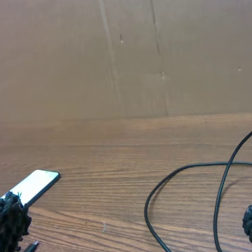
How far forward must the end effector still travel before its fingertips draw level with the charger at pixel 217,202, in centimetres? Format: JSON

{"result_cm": 17.9}

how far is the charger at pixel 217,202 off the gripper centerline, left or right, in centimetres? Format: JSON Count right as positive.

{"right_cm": 10.7}

